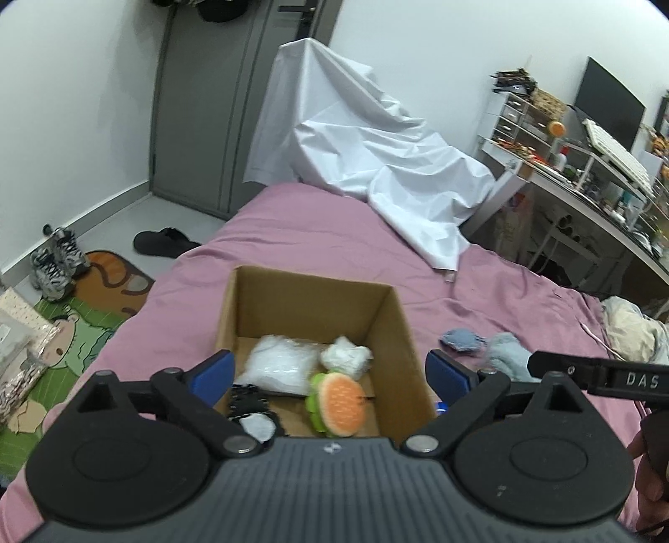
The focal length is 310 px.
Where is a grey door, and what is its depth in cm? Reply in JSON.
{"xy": [234, 100], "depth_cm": 107.4}
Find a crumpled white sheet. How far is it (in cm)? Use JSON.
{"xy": [376, 146], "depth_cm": 78.1}
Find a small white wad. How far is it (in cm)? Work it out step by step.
Pixel: (346, 355)
Edge pixels: (325, 348), (367, 369)
Size in pixels = √((367 − 325)² + (369 − 348)²) = 47 px
Real size ≈ 4.7 cm
Distance from the camera = focal length × real size / size in pixels = 310 × 4.7 / 47 = 31.0 cm
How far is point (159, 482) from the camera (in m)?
0.04
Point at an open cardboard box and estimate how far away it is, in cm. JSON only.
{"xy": [312, 293], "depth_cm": 29.6}
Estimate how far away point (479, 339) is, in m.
0.38
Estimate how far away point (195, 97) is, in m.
1.10
